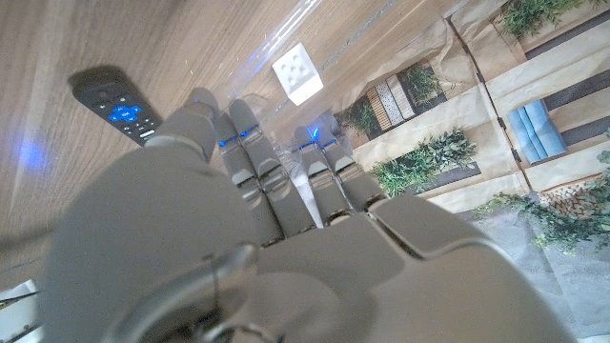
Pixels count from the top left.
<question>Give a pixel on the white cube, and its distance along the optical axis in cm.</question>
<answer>[297, 73], 31.0 cm</answer>
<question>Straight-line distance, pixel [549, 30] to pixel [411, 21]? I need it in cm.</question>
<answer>about 27.6 cm</answer>
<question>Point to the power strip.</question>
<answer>not visible</answer>
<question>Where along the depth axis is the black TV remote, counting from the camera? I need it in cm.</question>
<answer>about 20.8 cm</answer>
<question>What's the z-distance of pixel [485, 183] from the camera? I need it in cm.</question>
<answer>about 52.6 cm</answer>
